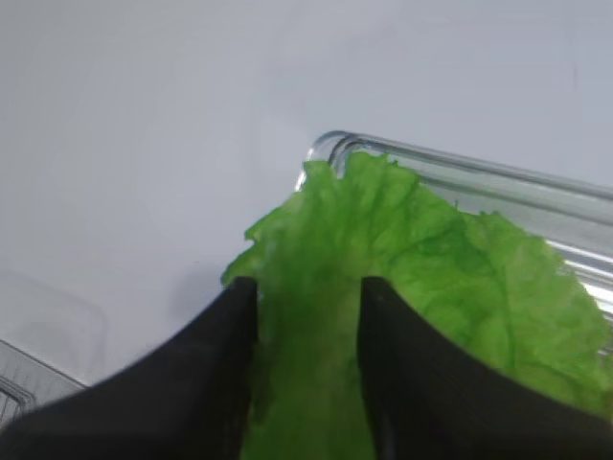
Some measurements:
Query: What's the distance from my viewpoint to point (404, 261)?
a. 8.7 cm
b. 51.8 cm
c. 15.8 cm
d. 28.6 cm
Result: c.
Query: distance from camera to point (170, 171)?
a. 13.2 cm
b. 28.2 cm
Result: b.
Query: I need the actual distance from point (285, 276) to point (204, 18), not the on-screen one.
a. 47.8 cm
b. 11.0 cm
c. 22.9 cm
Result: c.
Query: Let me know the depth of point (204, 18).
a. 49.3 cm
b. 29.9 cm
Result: b.
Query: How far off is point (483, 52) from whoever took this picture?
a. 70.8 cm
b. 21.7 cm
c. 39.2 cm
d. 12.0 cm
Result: b.
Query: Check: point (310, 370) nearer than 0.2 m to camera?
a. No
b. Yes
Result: b.
